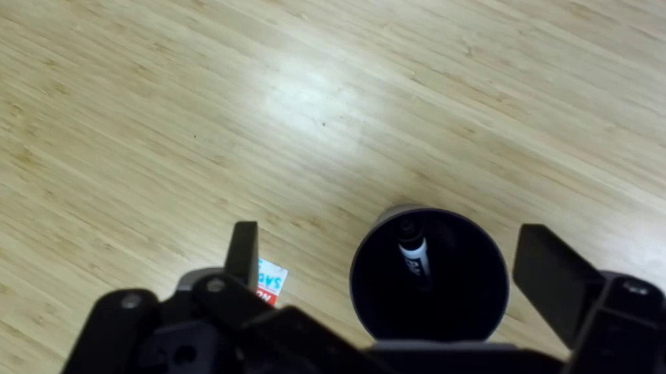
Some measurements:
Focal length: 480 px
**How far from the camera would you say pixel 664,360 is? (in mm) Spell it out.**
one hundred twenty millimetres

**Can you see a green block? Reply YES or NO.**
NO

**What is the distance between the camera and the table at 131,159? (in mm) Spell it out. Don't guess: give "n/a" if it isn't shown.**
four hundred fifteen millimetres

